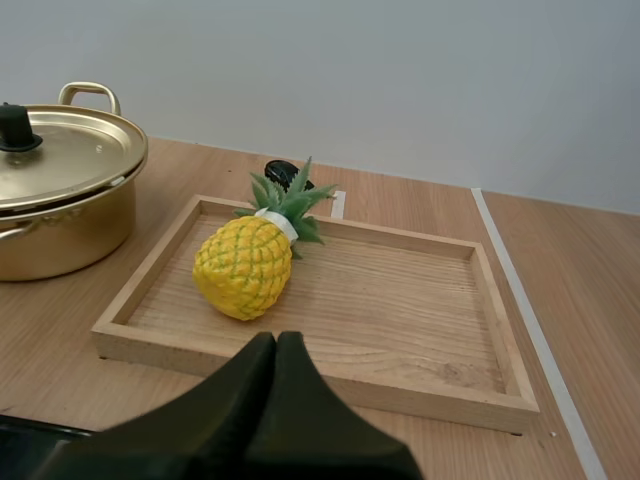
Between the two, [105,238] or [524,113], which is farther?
[524,113]

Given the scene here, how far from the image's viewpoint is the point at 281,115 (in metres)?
0.455

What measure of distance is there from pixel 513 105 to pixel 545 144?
0.063 meters

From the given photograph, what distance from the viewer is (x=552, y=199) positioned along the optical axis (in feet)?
1.563

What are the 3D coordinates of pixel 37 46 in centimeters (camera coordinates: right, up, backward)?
(-32.5, 22.5, -43.8)

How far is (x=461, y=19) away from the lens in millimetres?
375

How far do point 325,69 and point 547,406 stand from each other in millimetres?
369

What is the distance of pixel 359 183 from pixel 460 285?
18.6 cm

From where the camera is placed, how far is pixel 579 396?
257 mm

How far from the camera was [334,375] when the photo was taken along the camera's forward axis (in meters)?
0.222

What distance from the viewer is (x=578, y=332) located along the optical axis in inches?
11.93

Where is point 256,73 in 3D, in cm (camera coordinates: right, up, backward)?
(-7.3, 19.0, -42.9)

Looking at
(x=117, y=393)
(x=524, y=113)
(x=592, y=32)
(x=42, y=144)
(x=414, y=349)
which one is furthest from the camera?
(x=524, y=113)

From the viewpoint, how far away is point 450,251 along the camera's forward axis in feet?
1.124

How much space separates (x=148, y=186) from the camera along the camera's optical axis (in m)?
0.396

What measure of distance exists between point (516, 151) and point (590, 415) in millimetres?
301

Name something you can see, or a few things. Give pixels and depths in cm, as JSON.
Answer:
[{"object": "pineapple", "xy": [245, 265], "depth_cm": 23.1}, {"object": "pot", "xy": [60, 190], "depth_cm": 24.2}]

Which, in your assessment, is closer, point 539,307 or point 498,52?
point 539,307
